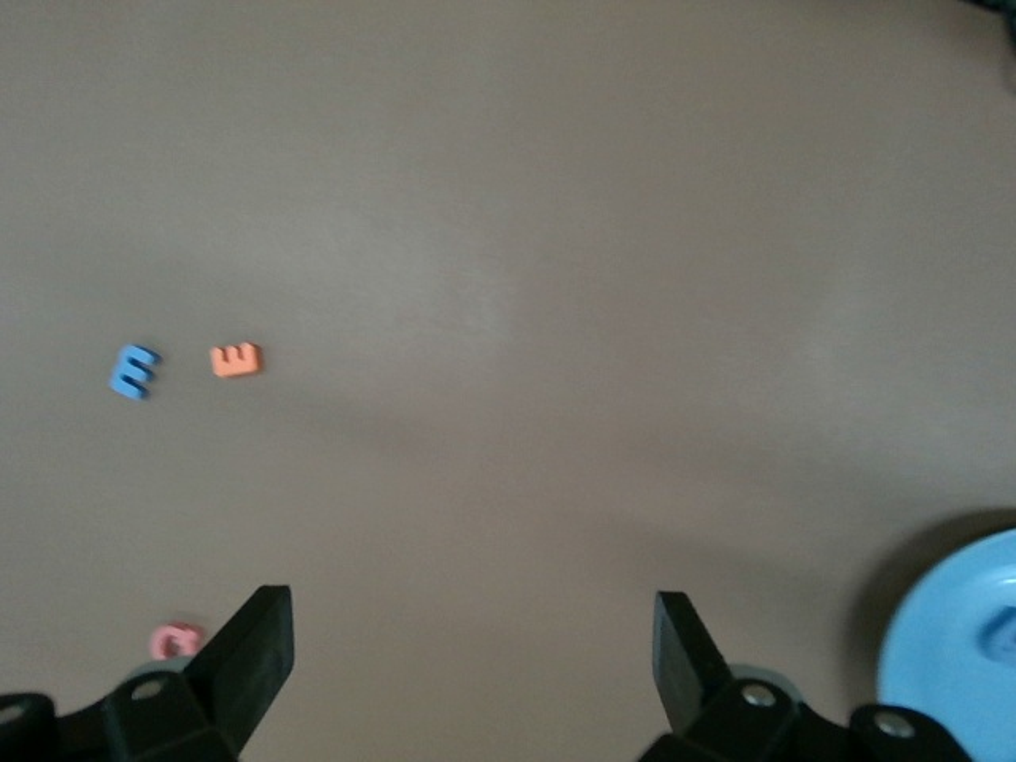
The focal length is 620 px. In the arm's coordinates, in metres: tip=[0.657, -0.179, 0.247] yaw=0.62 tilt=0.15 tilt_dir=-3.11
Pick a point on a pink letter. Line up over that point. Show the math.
Pink letter: at (177, 638)
Spot straight below the gripper: (545, 478)
Offset right in the image ≈ -0.274 m
Offset up in the image ≈ -0.121 m
Image right, in the arm's axes = (cos(yaw), sin(yaw)) = (cos(0.62), sin(0.62)) = (0.814, 0.581)
Image up, in the arm's axes = (-sin(yaw), cos(yaw)) = (-0.581, 0.814)
Move = offset right × image right + offset up × image up = -0.274 × (0.814, 0.581) + (-0.121) × (-0.581, 0.814) = (-0.153, -0.258) m
Target = tip + move = (0.657, -0.179) + (-0.153, -0.258) = (0.504, -0.437) m
Length of the move = √((-0.153)² + (-0.258)²) = 0.300 m
Lined up to begin with (within 0.02 m)? 0.300 ≥ 0.02, so no
